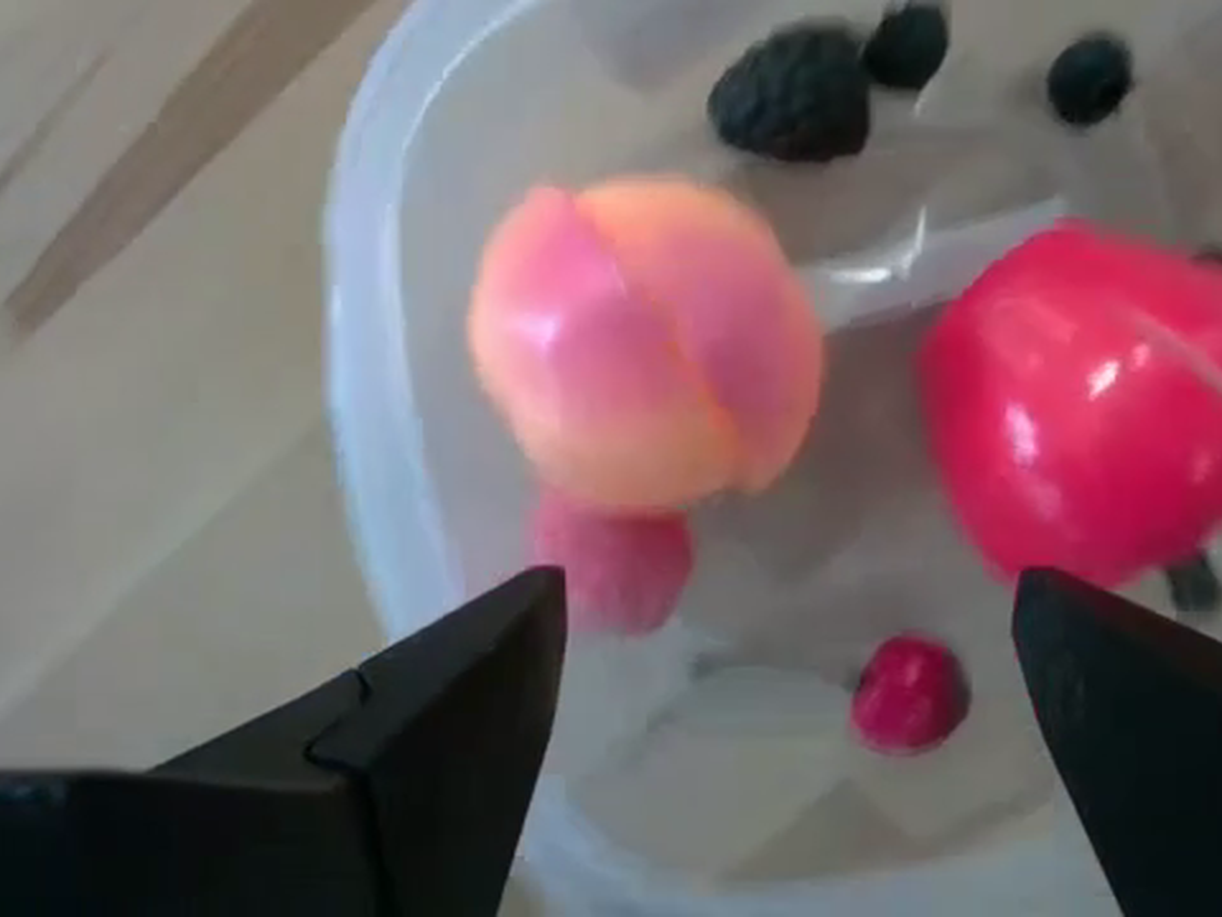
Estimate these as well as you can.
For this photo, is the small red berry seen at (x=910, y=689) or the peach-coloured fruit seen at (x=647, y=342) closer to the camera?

The peach-coloured fruit.

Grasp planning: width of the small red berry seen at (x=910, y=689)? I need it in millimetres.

22 millimetres.

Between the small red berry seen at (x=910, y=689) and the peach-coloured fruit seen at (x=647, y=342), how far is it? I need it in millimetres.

96 millimetres.

